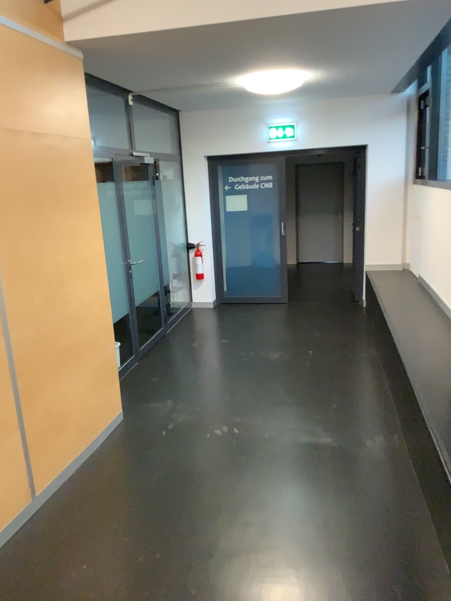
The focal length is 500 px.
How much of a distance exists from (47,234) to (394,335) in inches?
104

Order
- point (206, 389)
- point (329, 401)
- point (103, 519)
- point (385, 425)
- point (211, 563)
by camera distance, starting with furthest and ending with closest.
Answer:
point (206, 389) → point (329, 401) → point (385, 425) → point (103, 519) → point (211, 563)

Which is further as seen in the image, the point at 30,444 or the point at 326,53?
the point at 326,53

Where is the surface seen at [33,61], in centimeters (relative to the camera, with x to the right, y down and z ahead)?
(-101, -123, 262)

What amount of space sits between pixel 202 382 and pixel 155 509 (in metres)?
1.79

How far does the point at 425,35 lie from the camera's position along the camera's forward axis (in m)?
3.24

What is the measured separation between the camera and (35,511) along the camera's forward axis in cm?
258

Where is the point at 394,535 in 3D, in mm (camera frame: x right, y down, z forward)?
(803, 1140, 2340)

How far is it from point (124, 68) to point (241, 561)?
3.36 meters

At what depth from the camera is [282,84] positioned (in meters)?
4.47

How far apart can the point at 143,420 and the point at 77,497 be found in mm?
1012

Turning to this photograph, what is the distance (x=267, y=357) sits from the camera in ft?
16.0

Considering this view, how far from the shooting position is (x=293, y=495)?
8.84 feet

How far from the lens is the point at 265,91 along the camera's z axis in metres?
4.73

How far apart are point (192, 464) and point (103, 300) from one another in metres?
1.28

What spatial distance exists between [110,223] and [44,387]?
2.12m

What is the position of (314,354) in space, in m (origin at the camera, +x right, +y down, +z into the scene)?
(0.89, 0.60, 4.87)

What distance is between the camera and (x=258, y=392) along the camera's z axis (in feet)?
13.5

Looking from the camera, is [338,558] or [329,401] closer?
[338,558]

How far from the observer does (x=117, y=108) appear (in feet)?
15.1

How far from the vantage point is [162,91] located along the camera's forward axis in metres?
4.77

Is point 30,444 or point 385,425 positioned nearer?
point 30,444

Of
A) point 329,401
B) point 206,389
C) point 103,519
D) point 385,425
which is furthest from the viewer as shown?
point 206,389
